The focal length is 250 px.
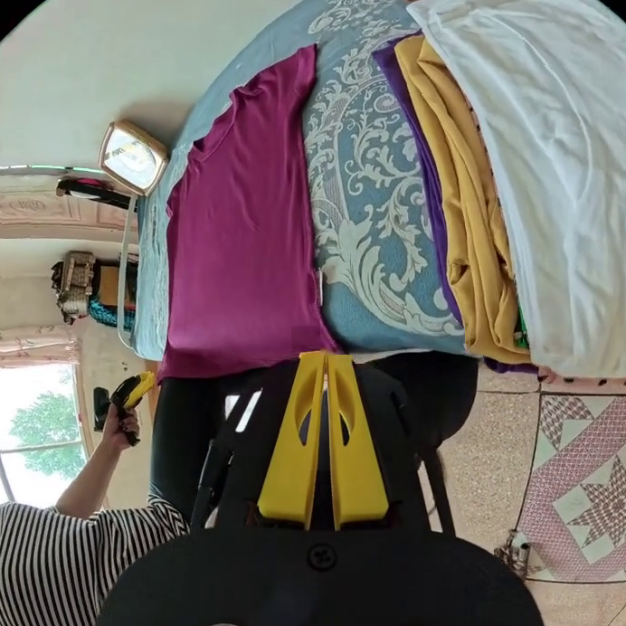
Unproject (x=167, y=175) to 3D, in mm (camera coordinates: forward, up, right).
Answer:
(1152, 764, -759)

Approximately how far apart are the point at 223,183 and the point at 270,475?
2.254 feet

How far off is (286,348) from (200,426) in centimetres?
41.5

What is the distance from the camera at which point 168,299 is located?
82.6cm

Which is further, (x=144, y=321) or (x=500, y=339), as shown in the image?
(x=144, y=321)

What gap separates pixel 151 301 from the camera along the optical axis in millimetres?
1101

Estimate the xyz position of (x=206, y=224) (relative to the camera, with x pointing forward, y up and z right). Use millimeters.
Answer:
(637, 242, -279)

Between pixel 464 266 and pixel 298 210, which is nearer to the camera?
pixel 464 266

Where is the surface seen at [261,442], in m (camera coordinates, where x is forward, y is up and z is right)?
(0.071, -0.039, -0.016)

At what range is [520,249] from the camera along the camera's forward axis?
0.126 meters

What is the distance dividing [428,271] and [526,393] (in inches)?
29.15

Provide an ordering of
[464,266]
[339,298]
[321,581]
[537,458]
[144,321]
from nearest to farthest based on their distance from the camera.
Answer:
[321,581]
[464,266]
[339,298]
[537,458]
[144,321]

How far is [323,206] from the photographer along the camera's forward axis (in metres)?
0.341

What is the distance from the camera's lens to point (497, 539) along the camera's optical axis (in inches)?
21.49

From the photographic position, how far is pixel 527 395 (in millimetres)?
604

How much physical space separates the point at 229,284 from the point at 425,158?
1.341 feet

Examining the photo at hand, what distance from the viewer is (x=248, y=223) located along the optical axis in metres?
0.476

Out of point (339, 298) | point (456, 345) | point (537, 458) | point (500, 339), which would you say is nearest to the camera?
point (500, 339)

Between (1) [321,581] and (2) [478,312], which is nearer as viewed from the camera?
(1) [321,581]

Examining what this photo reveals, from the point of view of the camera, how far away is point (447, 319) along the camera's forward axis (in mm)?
219

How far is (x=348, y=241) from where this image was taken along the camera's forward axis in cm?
30.1

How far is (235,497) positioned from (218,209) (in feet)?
2.148

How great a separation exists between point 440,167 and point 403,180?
2.48 inches
